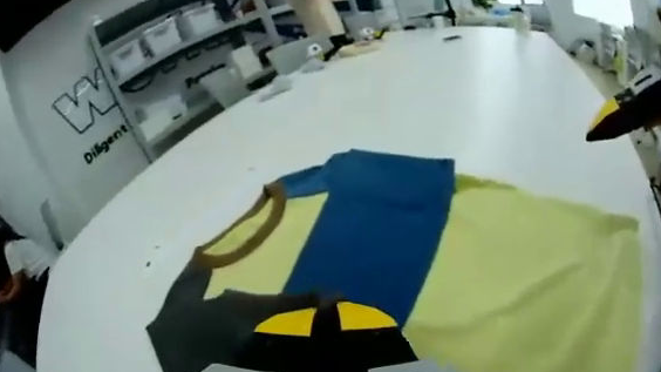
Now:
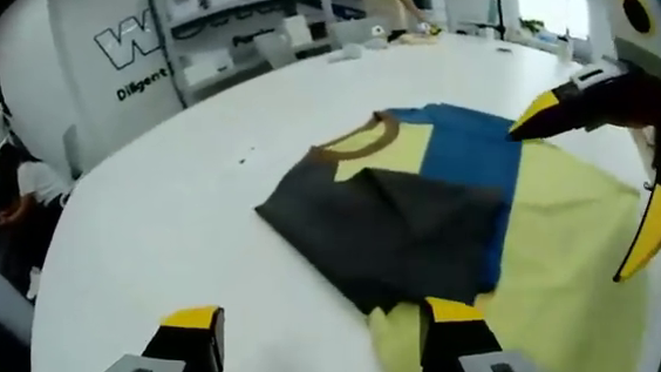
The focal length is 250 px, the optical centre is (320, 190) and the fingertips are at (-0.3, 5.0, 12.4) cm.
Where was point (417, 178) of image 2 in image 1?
[272, 302]
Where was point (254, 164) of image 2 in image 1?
[156, 268]
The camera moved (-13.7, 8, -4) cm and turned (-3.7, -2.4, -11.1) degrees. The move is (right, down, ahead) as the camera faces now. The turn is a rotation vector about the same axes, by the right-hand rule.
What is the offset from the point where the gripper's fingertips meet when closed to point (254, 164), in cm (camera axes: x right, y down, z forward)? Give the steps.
Same point in image 1: (156, 268)
Lens distortion: too large to triangulate
Depth by eye ≈ 32.9 cm
Right of the camera ≈ -8.9 cm
Down from the camera ≈ -3.5 cm
Offset = (right, down, depth) − fingertips = (-8.9, -3.5, 32.9) − (-0.3, 5.0, 12.4) = (-8.6, -8.5, 20.5) cm
Is that point where the fingertips would close? no
